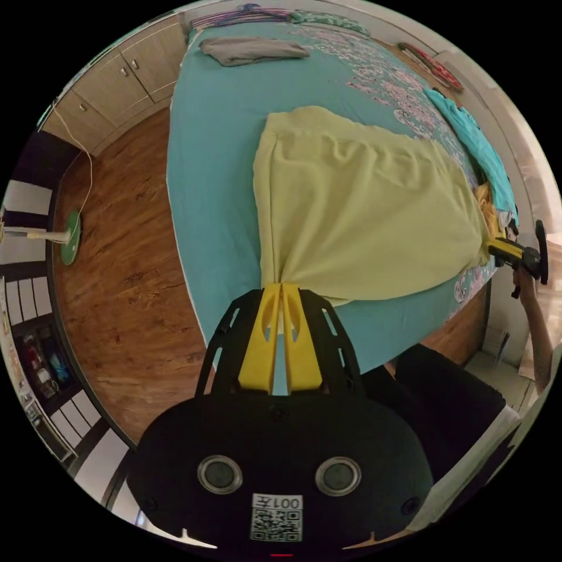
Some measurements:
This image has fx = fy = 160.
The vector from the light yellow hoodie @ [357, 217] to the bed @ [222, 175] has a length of 18 centimetres.
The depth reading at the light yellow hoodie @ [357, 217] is 18 centimetres.
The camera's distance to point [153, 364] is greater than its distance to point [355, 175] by 49 centimetres.
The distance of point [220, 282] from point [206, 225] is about 7 centimetres.
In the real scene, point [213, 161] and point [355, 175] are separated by 18 centimetres, point to point.
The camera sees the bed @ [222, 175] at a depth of 17 centimetres.
